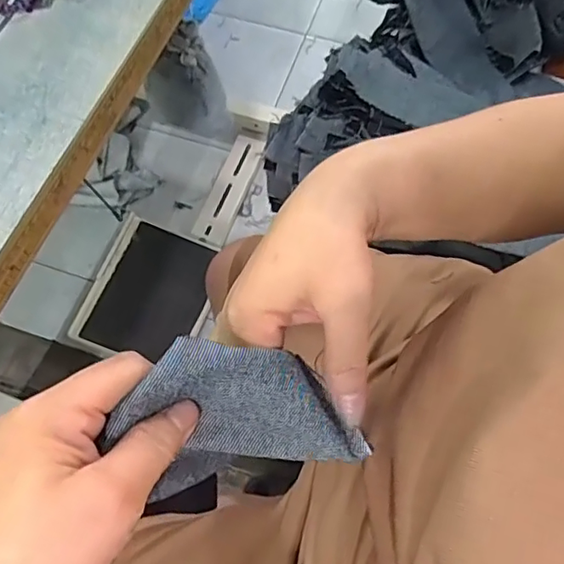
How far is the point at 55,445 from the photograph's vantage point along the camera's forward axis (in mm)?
199

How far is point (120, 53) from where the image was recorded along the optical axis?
0.433 metres

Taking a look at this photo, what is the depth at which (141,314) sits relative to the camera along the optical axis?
3.304ft

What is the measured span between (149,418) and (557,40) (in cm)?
64.8

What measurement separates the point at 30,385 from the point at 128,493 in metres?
0.963

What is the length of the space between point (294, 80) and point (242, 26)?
210 millimetres

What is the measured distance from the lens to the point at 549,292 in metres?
0.261

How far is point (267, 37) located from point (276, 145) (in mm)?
892

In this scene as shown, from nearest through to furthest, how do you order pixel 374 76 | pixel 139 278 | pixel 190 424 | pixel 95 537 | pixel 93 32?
pixel 95 537 → pixel 190 424 → pixel 93 32 → pixel 374 76 → pixel 139 278

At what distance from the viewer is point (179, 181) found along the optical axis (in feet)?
4.083

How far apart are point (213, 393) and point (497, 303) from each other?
15.7cm

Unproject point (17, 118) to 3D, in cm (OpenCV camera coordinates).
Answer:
(-19.8, -12.2, 41.0)

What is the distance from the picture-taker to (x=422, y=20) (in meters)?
0.642

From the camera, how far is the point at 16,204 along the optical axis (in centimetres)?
38.0

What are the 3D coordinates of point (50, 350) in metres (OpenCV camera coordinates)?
(-0.456, 0.136, 1.090)

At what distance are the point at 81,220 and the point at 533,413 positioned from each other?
1.127m

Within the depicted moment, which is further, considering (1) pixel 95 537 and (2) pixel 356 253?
(2) pixel 356 253

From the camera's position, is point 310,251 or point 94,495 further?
point 310,251

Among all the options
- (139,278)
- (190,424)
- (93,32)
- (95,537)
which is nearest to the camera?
(95,537)

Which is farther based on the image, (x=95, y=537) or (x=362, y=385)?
(x=362, y=385)

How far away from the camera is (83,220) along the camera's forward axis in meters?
1.199

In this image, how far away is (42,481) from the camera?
0.189 m

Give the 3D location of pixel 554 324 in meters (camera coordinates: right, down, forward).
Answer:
(0.120, 0.019, 0.245)
